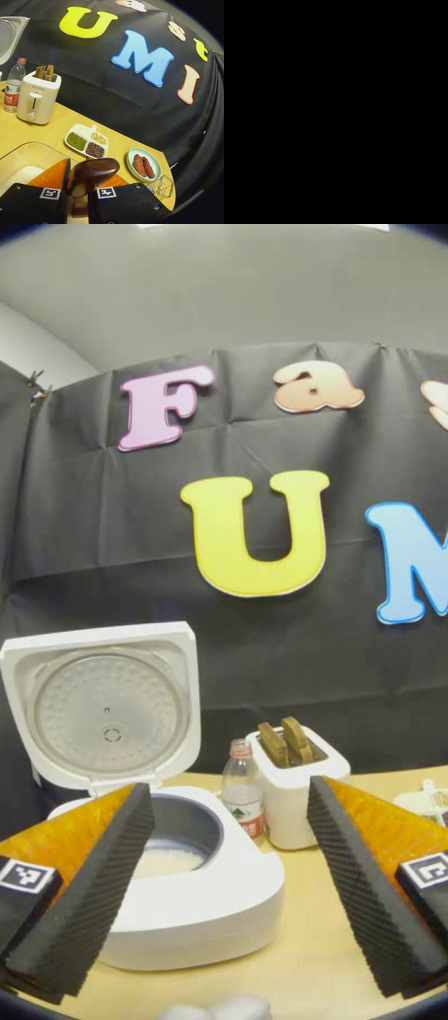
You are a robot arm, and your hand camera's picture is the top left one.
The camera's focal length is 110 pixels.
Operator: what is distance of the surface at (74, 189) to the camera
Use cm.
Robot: around 6.5 centimetres
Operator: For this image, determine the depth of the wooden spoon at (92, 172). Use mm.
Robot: around 59 millimetres
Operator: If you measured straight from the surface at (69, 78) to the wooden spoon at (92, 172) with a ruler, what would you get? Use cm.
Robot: around 57.9 centimetres
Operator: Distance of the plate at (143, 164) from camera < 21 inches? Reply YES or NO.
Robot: YES
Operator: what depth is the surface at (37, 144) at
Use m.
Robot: around 0.232 metres
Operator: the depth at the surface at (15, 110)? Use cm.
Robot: around 26.7 centimetres
